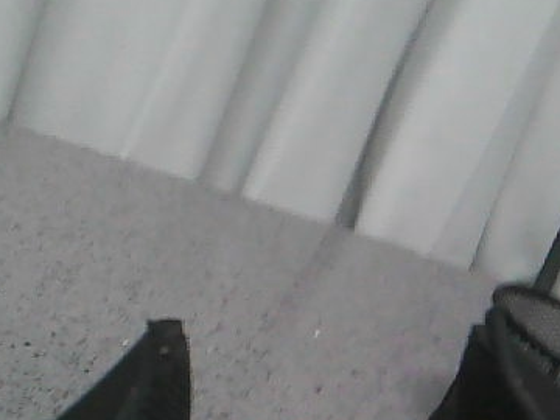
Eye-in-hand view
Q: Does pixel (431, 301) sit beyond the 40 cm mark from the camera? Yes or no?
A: yes
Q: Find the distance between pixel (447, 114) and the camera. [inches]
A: ~25.8 in
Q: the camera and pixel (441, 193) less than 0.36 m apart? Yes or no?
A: no
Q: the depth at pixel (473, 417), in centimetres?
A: ~10.8 cm
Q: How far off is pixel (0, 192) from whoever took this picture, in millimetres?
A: ~516 mm
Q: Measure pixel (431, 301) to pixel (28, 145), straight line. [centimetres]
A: ~33.9 cm
